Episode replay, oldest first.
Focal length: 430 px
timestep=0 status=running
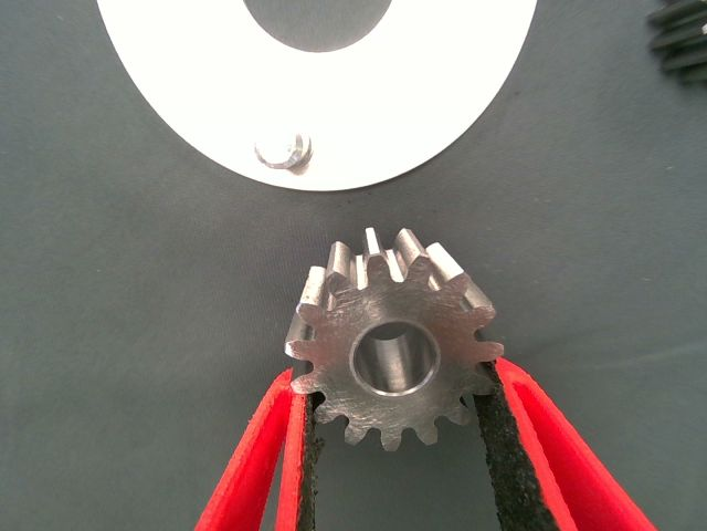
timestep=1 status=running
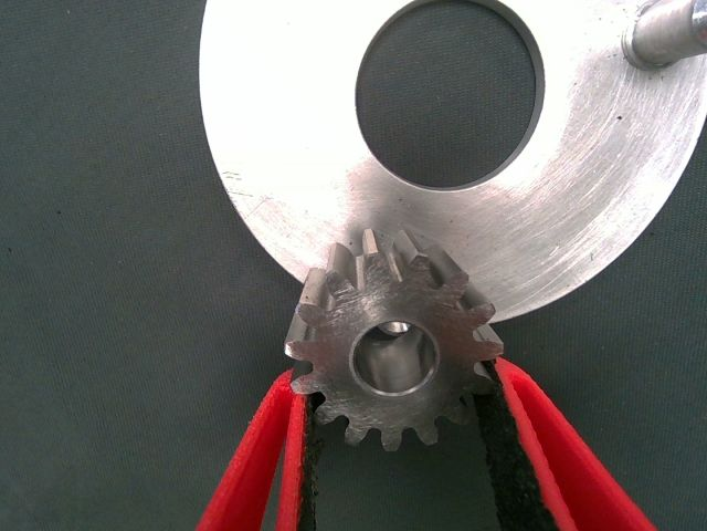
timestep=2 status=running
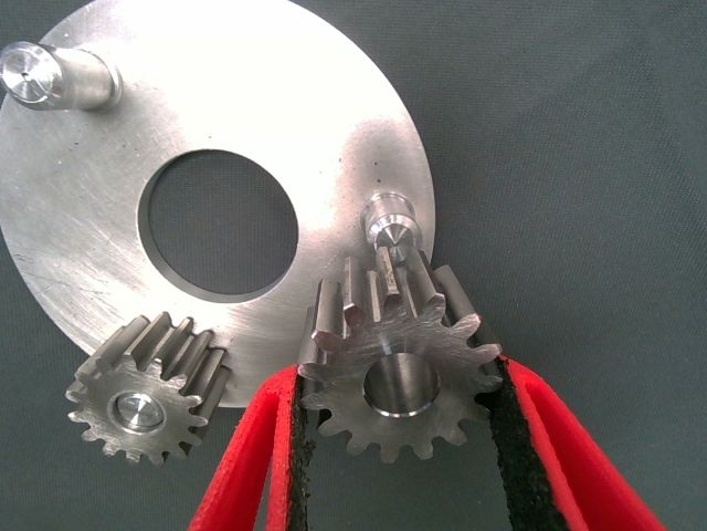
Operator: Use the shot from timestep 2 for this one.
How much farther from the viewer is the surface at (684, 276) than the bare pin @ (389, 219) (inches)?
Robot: About 1.7 in
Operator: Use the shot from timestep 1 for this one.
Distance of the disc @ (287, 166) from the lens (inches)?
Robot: About 4.8 in
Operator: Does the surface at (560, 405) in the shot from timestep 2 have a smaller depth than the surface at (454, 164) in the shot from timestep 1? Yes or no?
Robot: Yes
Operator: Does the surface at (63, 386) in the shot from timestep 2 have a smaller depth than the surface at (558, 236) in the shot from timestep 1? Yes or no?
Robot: No
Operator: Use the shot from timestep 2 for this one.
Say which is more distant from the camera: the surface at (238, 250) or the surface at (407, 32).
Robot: The surface at (238, 250)
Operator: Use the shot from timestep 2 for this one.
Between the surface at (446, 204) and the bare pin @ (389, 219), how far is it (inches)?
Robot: About 1.5 in
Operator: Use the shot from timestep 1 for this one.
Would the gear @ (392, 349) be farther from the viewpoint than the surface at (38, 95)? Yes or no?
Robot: No
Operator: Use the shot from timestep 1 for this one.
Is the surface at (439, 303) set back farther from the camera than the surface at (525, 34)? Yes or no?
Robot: No
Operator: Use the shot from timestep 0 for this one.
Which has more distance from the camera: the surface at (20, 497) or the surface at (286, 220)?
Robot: The surface at (20, 497)
